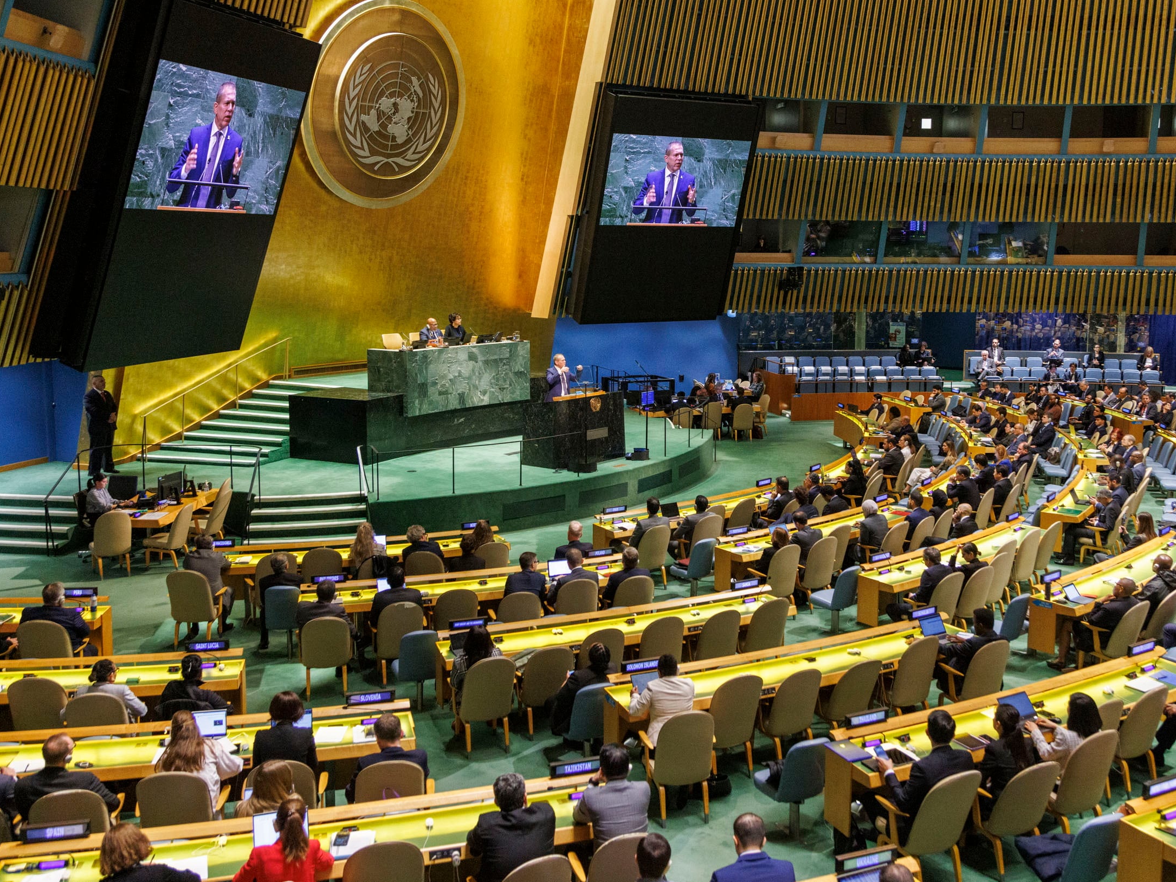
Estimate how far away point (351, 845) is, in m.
5.141
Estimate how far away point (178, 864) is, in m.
4.957
